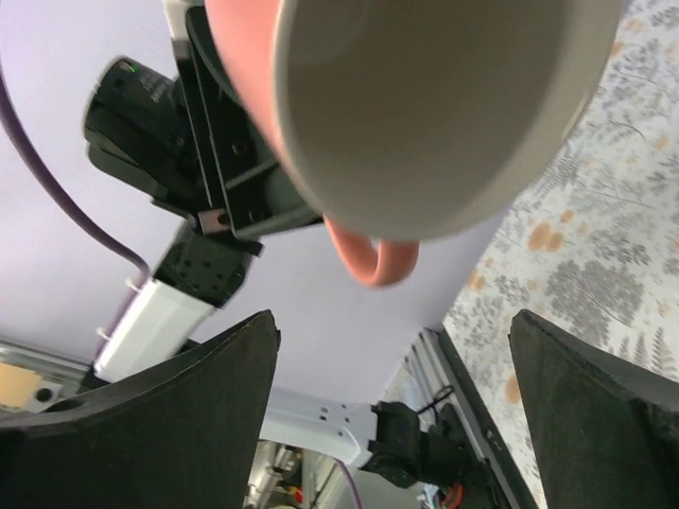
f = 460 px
Would a 2.5 cm advance of the TCP along its approach vector fall short of the mug at <415, 100>? yes
Are the gripper and the mug at <415, 100> aligned to within 2.1 cm? no
